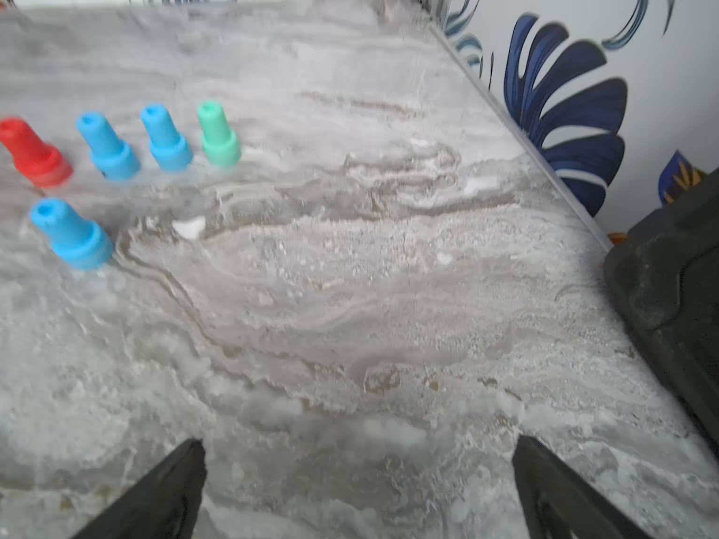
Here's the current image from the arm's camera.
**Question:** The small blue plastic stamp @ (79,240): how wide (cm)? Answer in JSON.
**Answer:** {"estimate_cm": 2.5}

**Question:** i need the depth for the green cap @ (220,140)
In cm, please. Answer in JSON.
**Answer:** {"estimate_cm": 23.5}

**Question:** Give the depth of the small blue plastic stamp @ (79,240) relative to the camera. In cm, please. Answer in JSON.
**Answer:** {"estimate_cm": 18.4}

